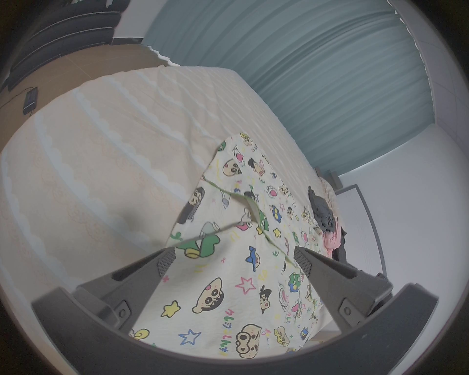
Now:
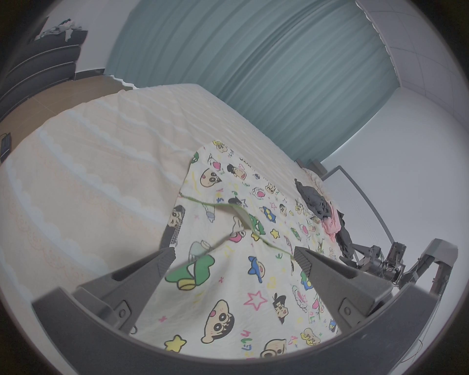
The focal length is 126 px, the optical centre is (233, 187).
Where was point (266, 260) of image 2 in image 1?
[263, 254]
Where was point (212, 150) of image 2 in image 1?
[238, 142]
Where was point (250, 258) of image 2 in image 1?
[250, 247]
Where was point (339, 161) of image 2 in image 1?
[357, 180]
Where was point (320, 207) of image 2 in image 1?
[326, 220]
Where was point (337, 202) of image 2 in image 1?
[344, 219]
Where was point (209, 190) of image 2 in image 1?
[228, 179]
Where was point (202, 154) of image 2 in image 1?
[229, 144]
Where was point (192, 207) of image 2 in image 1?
[211, 191]
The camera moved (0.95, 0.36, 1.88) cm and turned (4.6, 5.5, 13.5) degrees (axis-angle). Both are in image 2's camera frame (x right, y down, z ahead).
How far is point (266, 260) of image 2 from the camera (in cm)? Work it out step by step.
Same point in image 1: (263, 254)
Lens distortion: too large to triangulate
Depth by eye ≈ 18.8 cm
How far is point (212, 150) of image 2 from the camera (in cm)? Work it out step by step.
Same point in image 1: (238, 142)
Lens distortion: small
Without the rotation = (238, 142) rotated by (-4.6, -5.5, -13.5) degrees = (217, 154)
Disparity in x = 217 − 212 = 5 px, too small to triangulate
Depth by eye ≈ 30.1 cm
